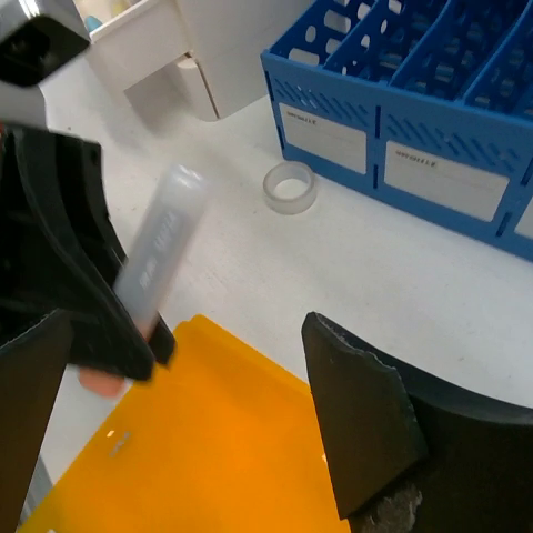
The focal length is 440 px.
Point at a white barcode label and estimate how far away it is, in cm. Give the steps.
Location: (472, 191)
Edge pixels: (386, 165), (499, 200)
Span in pixels = √((499 - 386)² + (200 - 165)²) = 118 px
Real span ≈ 8.5 cm
Distance from the camera = focal length · real span / span in pixels = 440 · 8.5 / 118 = 31.7 cm
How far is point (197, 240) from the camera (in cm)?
43.9
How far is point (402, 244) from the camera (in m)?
0.371
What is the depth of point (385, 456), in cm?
8.5
